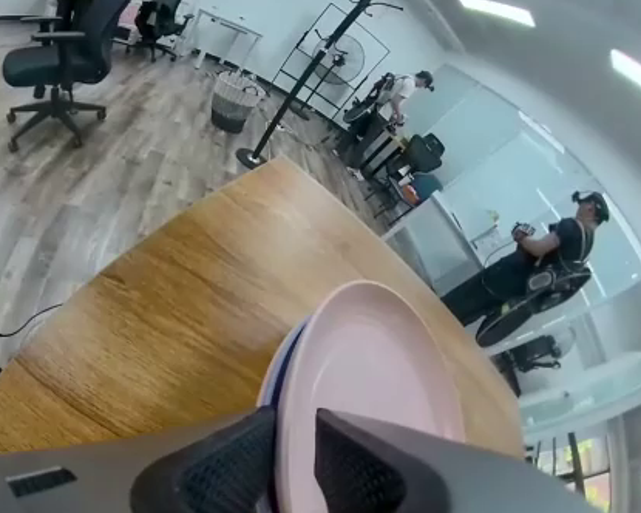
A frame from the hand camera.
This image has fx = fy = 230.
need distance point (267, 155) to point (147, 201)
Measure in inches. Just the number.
50.9
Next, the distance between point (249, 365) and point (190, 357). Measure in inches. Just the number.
1.6
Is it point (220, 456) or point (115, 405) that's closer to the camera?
point (220, 456)
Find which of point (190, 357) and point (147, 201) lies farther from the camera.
point (147, 201)
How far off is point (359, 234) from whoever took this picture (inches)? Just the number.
15.2
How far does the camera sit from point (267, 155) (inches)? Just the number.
81.2
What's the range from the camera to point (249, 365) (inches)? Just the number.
5.8
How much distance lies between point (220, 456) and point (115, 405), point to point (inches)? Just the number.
3.2
